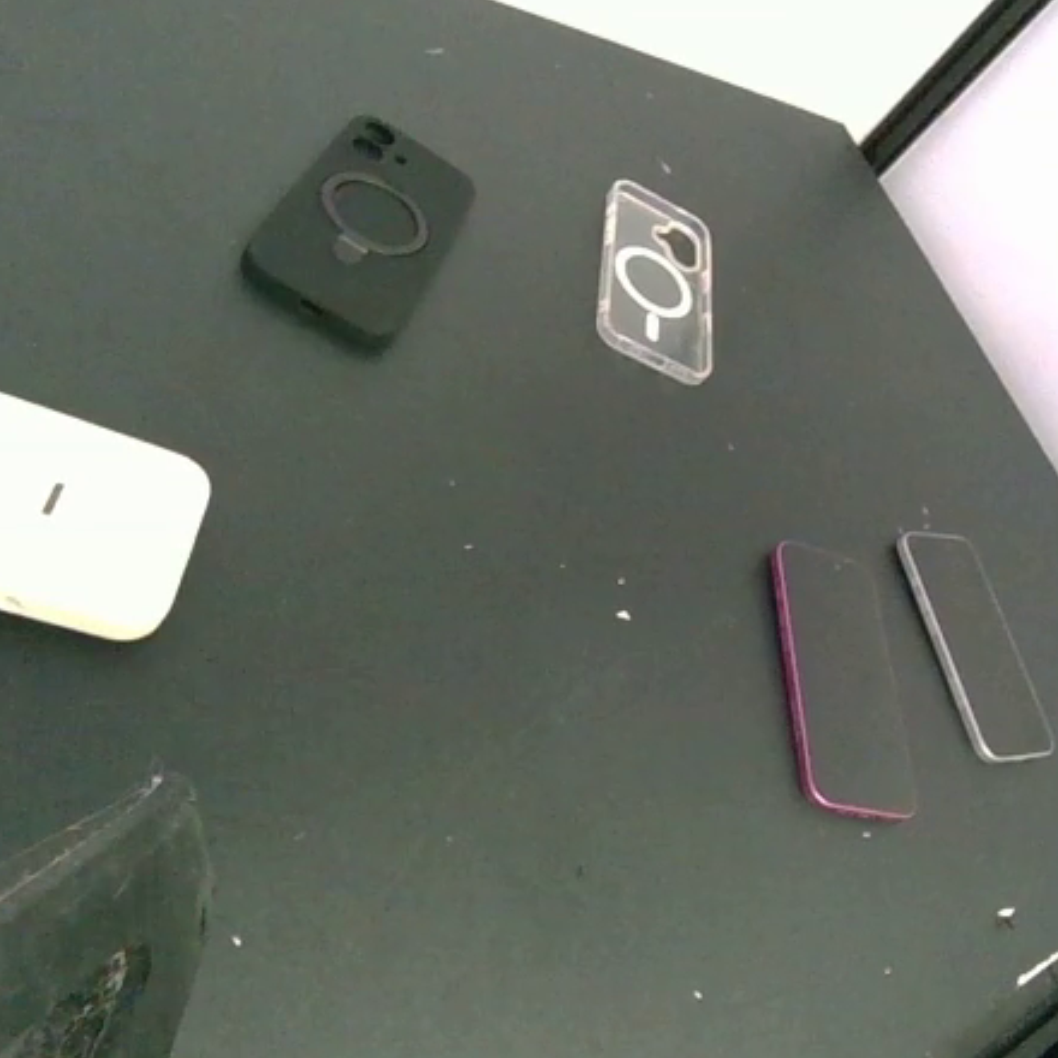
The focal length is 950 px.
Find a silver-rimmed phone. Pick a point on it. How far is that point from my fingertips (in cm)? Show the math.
Where the fingertips would meet: pixel (640, 844), depth ≈ 9.6 cm
Silver-rimmed phone: pixel (975, 645), depth ≈ 57.3 cm
Ahead = object depth − fingertip depth = 57.3 − 9.6 = 47.7 cm
Right of the fingertips ≈ 20.6 cm
Down from the fingertips ≈ 4.5 cm
Total distance = √(ahead² + right² + down²) = √(47.7² + 20.6² + 4.5²) = 52.2 cm
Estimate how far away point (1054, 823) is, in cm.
53.9
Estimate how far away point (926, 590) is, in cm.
57.3
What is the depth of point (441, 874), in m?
0.330
